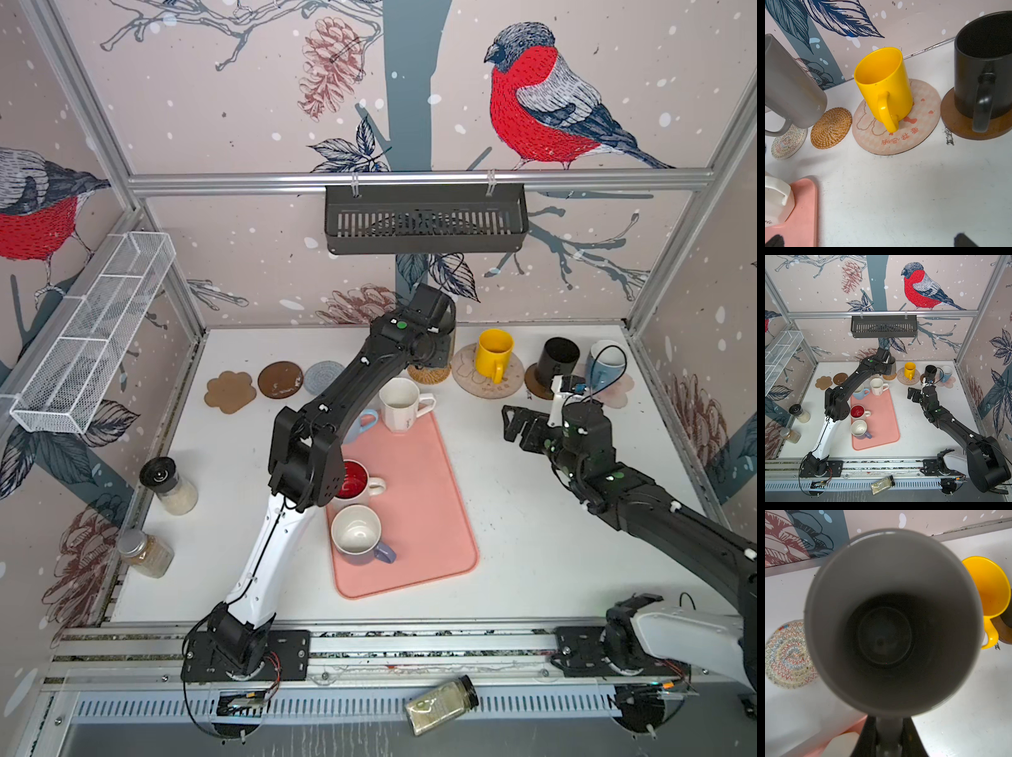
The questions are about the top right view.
What horizontal-and-vertical displacement aligns the gripper with the black mug at (995, 61)?
A. 13 cm left / 8 cm up B. 13 cm left / 8 cm down C. 13 cm right / 8 cm up D. 13 cm right / 8 cm down
=> C
What horizontal-and-vertical displacement aligns the gripper with the yellow mug at (883, 84)?
A. 2 cm right / 5 cm up B. 2 cm left / 5 cm up C. 2 cm right / 5 cm down D. 2 cm left / 5 cm down
=> A
What horizontal-and-vertical displacement aligns the gripper with the tall grey mug at (779, 82)?
A. 11 cm right / 6 cm up B. 11 cm right / 6 cm down C. 11 cm left / 6 cm up D. 11 cm left / 6 cm down
=> C
